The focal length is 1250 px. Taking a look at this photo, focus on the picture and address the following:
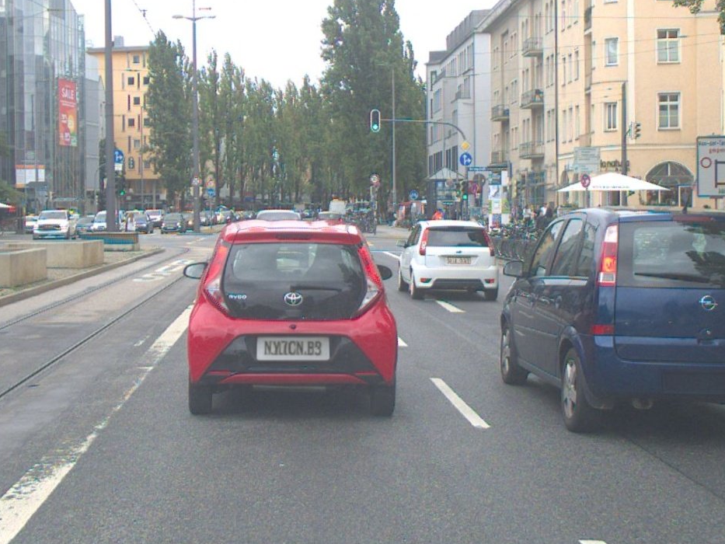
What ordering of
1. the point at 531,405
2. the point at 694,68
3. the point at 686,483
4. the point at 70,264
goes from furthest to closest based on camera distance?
the point at 694,68
the point at 70,264
the point at 531,405
the point at 686,483

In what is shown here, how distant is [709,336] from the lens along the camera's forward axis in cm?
844

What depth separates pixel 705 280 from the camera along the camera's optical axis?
8.59 metres

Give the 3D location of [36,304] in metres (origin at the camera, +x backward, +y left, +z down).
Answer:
(-21.45, 5.61, 0.53)

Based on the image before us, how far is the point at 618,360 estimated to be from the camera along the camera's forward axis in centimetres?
855

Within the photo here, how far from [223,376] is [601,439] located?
2.68 metres

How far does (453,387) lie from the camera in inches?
449

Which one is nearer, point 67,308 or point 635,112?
point 67,308

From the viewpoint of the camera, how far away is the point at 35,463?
7.69 metres

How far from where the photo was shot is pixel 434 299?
23.7 m

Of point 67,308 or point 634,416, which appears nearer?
point 634,416

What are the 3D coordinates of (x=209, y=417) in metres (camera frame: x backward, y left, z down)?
(-9.19, 1.12, 1.02)

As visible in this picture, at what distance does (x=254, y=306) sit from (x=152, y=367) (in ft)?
12.2

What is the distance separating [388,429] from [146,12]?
19801mm

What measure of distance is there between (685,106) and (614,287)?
7245 cm

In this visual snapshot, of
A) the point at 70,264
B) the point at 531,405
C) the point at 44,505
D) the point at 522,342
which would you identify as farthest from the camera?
the point at 70,264

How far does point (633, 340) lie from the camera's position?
8528mm

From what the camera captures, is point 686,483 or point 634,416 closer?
point 686,483

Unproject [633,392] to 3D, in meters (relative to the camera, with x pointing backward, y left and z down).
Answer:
(-8.53, -1.81, 0.76)

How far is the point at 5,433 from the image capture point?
8.59 m

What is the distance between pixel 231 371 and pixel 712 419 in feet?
11.7

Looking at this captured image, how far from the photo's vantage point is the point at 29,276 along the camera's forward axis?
82.7ft

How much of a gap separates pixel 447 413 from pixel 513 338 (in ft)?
7.15
